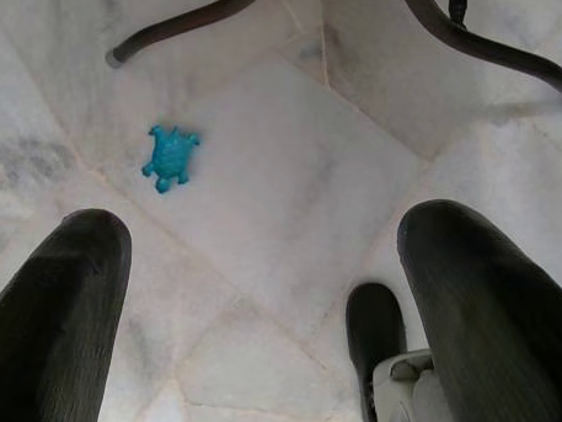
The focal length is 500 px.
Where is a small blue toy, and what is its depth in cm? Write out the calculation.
Pixel: (171, 156)
Edges: (158, 191), (177, 129)
Size in pixels = sqrt((177 - 158)**2 + (191 - 129)**2) = 65 px
True size ~ 9.0 cm
Depth = focal length * true size / size in pixels = 500 * 9.0 / 65 = 69.2 cm
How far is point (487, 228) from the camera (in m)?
0.089
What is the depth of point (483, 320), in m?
0.072
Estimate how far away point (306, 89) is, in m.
0.688
